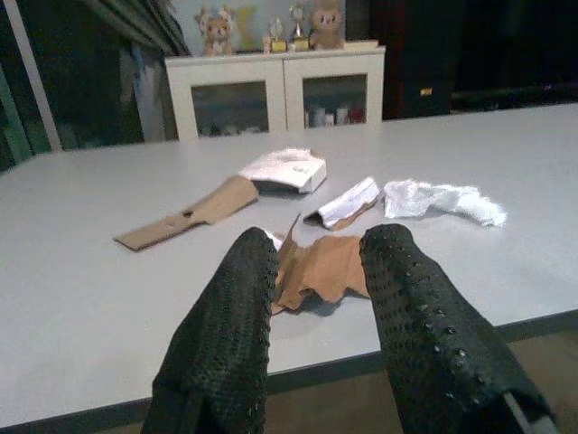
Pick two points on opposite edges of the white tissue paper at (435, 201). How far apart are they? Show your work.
Real size ≈ 11.3 cm
Edge pixels: (386, 197), (501, 207)
Apparent size = √((501 - 386)² + (207 - 197)²) = 115 px
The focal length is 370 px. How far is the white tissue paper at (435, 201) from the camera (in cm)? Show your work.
Depth = focal length × real size / apparent size = 370 × 11.3 / 115 = 36.4 cm
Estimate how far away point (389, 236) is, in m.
0.090
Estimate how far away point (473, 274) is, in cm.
28.4
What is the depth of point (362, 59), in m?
1.245
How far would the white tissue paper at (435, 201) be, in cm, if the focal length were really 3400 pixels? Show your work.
Depth = focal length × real size / apparent size = 3400 × 11.3 / 115 = 334.1 cm
